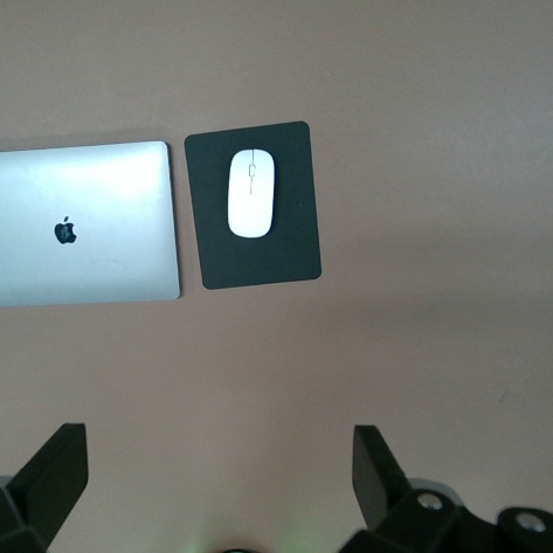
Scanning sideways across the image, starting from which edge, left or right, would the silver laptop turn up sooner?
left
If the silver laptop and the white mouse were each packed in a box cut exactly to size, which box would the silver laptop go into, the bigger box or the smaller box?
the bigger box
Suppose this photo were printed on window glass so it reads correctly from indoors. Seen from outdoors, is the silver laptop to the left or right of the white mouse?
right
